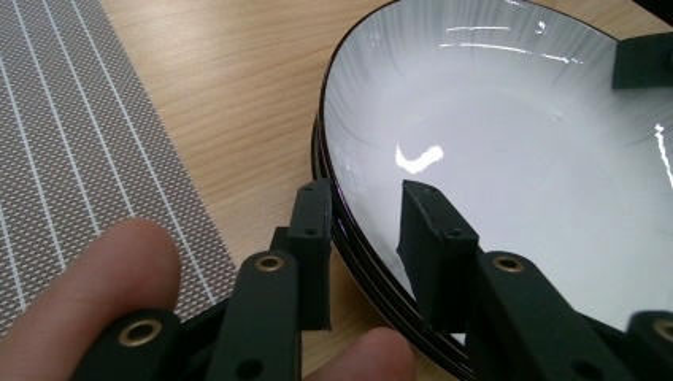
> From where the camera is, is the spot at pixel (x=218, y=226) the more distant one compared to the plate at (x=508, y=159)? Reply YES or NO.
NO.
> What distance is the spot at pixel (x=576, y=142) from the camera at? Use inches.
Close to 6.9in.
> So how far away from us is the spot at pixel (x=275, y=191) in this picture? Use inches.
6.0in from the camera.
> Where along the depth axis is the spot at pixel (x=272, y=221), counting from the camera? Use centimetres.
It's roughly 14.4cm from the lens.
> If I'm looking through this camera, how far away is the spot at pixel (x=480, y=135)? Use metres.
Somewhere near 0.166m.
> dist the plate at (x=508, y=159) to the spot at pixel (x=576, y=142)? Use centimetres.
Approximately 4.2cm.
